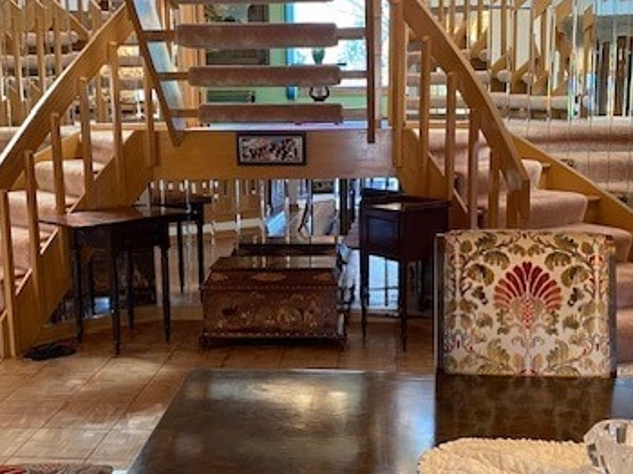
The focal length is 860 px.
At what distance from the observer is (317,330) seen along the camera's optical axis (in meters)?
4.59

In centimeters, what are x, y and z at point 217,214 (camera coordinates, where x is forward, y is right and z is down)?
(786, -90, -20)

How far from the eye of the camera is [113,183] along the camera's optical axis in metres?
5.17

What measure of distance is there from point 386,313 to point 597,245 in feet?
10.9

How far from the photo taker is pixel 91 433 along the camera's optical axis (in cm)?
340

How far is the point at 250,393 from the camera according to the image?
1.70m

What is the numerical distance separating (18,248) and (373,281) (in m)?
2.55

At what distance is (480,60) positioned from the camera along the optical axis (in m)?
6.45

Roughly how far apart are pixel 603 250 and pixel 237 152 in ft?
11.3

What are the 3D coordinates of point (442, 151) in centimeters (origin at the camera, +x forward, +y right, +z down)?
(542, 79, -54)

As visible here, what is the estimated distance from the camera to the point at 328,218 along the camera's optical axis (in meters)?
7.81

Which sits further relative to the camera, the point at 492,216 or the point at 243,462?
the point at 492,216

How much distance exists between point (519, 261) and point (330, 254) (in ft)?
9.73

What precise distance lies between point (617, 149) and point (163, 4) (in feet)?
9.63

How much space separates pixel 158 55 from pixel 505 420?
3896mm

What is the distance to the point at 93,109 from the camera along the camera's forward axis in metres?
6.78

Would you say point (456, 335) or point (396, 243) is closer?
point (456, 335)

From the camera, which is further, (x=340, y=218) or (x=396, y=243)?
(x=340, y=218)

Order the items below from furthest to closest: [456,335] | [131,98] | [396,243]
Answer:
[131,98] > [396,243] > [456,335]

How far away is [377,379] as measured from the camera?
1795mm

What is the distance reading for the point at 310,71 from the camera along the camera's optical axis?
472 centimetres

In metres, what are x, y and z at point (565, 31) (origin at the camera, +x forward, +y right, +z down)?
(5.49, 1.58, -1.30)

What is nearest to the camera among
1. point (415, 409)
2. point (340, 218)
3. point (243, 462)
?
point (243, 462)
